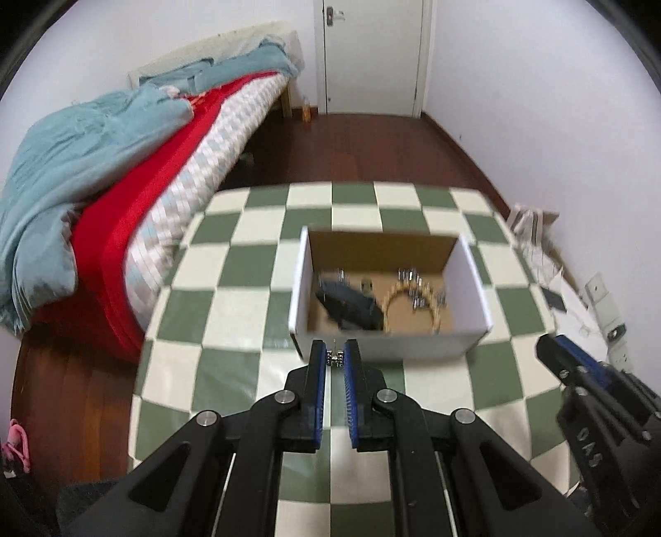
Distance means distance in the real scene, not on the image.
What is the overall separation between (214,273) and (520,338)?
0.413 meters

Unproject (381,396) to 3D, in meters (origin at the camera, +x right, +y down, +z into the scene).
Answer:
(0.015, 0.036, 0.072)

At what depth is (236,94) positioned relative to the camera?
86.9cm

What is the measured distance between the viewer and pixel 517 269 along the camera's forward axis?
1.035 ft

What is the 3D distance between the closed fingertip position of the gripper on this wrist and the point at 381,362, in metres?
0.137

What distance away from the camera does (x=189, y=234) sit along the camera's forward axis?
36.5 centimetres

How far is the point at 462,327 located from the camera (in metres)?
0.247

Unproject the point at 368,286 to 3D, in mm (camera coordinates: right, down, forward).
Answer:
(43, 8, 299)

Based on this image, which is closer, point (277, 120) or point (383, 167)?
point (383, 167)

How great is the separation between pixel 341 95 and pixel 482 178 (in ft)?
4.516

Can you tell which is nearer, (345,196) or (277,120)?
(345,196)

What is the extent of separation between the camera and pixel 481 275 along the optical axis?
12.18 inches

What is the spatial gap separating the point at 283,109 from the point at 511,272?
7.090 feet

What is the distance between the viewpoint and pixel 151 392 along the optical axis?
218mm

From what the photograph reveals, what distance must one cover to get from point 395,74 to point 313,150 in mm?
1121

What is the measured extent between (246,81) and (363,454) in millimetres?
1644

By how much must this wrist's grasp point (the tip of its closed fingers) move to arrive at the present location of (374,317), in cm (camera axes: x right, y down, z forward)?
(4.0, 0.1, 11.0)

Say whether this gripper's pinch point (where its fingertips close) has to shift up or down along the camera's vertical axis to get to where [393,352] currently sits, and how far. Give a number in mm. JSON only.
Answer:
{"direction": "down", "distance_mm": 33}

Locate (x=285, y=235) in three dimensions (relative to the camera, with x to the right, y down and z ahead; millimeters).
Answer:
(-68, -64, 355)

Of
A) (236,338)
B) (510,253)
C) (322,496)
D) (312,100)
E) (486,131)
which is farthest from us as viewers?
(312,100)

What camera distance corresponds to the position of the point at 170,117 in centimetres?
53.0

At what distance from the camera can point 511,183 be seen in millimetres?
941

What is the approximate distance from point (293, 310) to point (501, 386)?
242 mm

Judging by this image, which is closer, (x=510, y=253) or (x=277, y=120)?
(x=510, y=253)

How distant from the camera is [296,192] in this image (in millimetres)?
417

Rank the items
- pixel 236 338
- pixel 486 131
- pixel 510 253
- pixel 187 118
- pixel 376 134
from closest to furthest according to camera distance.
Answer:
pixel 236 338 → pixel 510 253 → pixel 187 118 → pixel 486 131 → pixel 376 134

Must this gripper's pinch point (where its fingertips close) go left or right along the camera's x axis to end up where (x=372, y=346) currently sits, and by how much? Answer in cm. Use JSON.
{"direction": "right", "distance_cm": 3.5}
